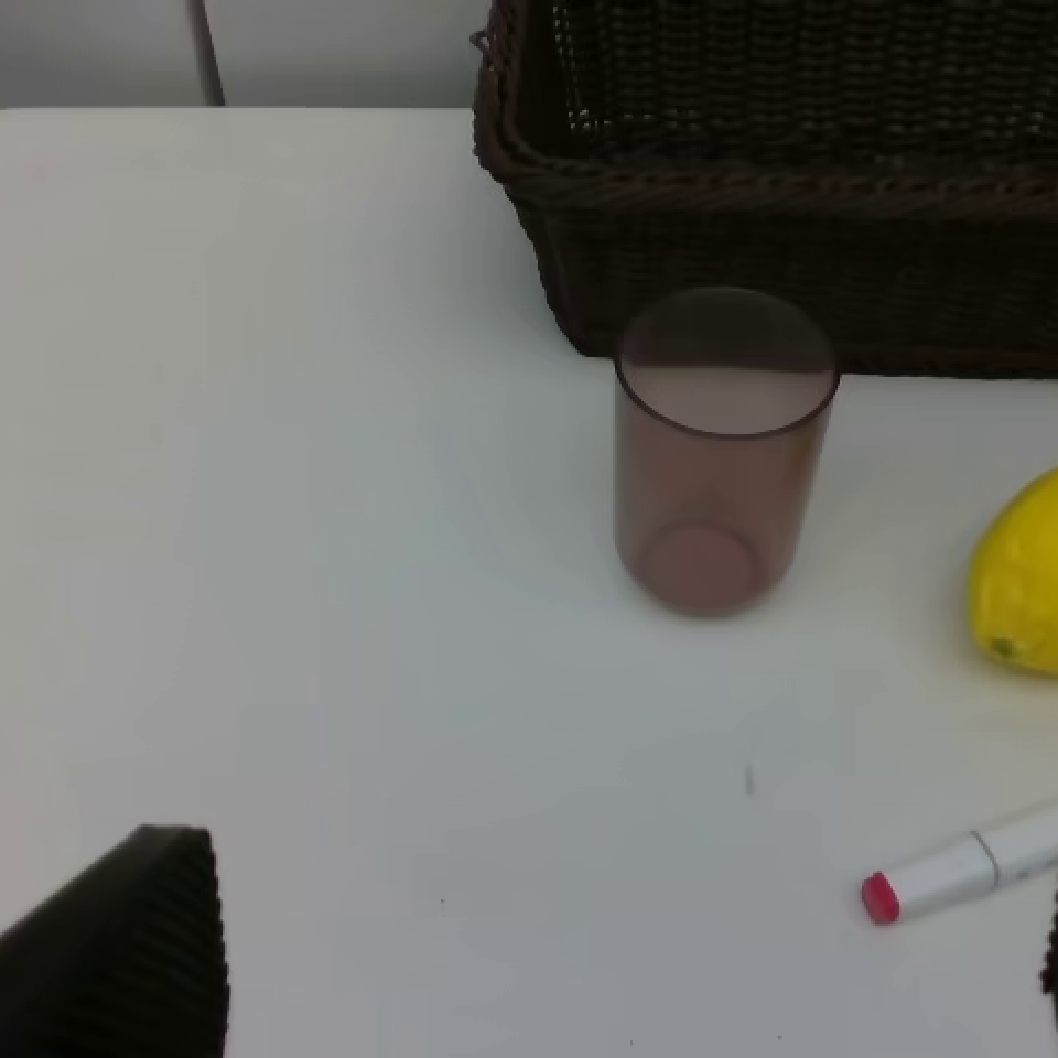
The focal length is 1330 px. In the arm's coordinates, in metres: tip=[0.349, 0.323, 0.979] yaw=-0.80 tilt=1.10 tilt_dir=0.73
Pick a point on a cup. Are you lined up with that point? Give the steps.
Cup: at (721, 452)
Spot straight below the gripper: below the picture
Gap right in the picture ≈ 0.045 m
Gap up in the picture ≈ 0.207 m
Picture right, in the arm's axes = (cos(yaw), sin(yaw)) = (cos(-0.80), sin(-0.80)) = (0.697, -0.717)
Picture up, in the arm's axes = (-sin(yaw), cos(yaw)) = (0.717, 0.697)
Move = gap right · picture right + gap up · picture up = 0.045 · (0.697, -0.717) + 0.207 · (0.717, 0.697) = (0.180, 0.112) m
New position = tip + move = (0.349, 0.323) + (0.180, 0.112) = (0.529, 0.435) m
Distance to move = √(0.180² + 0.112²) = 0.212 m
Lined up (within 0.02 m)? 0.212 ≥ 0.02, so no
